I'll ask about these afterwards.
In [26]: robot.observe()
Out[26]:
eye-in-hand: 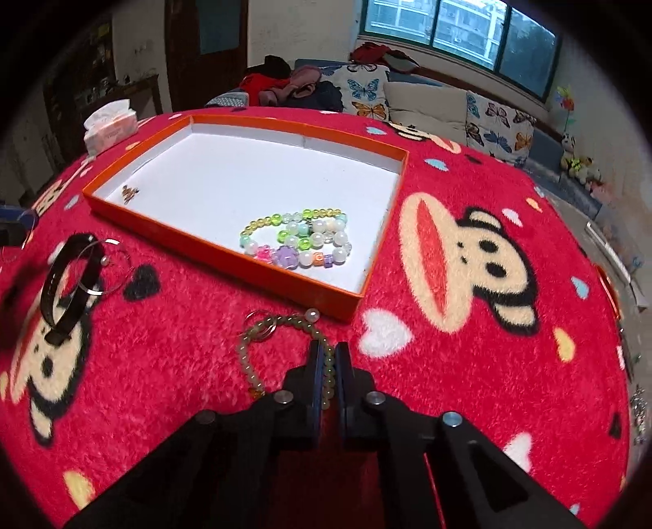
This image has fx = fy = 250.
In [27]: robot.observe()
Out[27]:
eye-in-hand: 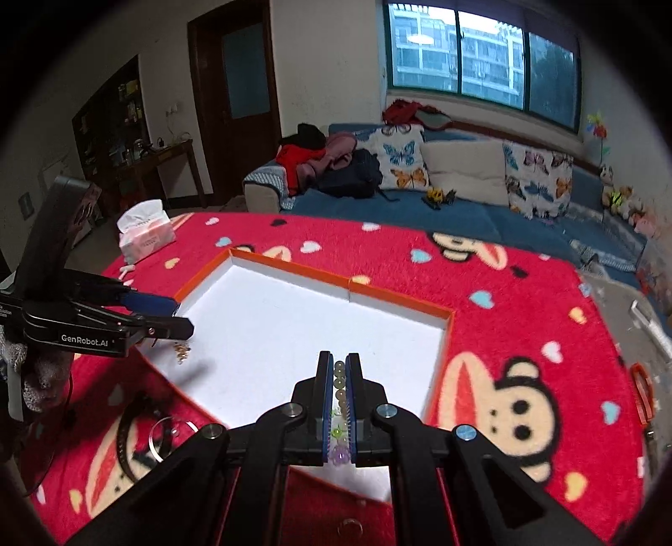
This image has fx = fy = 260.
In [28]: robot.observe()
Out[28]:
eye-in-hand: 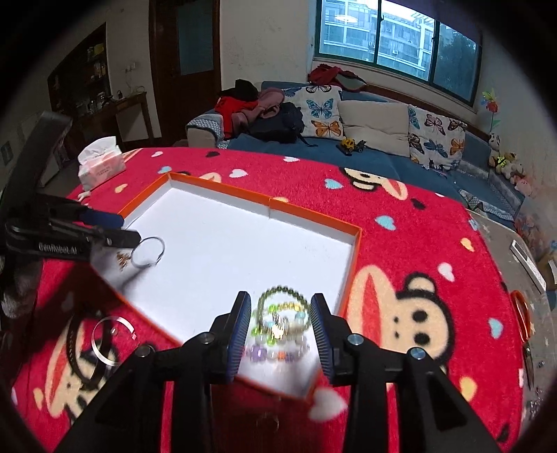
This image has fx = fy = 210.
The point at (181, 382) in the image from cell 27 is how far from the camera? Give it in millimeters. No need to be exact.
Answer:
218 mm
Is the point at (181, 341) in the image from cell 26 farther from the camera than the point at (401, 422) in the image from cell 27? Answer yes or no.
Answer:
Yes
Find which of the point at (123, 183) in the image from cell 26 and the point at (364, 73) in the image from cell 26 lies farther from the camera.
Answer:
The point at (364, 73) in the image from cell 26
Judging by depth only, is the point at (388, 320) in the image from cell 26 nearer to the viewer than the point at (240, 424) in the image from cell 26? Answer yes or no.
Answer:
No
